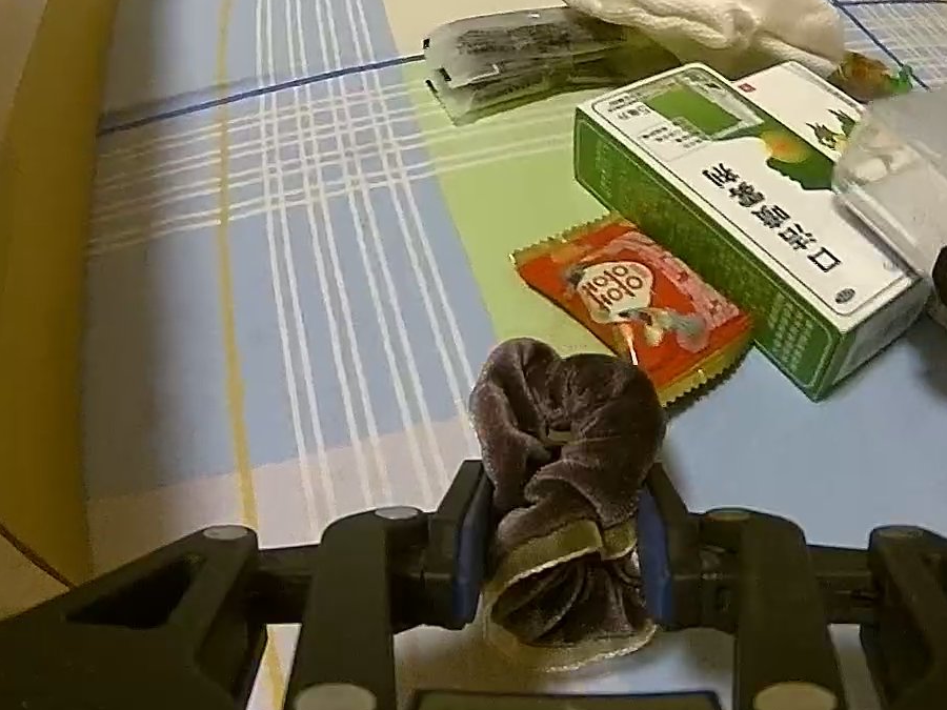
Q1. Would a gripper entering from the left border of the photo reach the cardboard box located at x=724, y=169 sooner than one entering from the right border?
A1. no

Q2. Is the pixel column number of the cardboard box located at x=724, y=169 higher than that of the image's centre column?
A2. yes

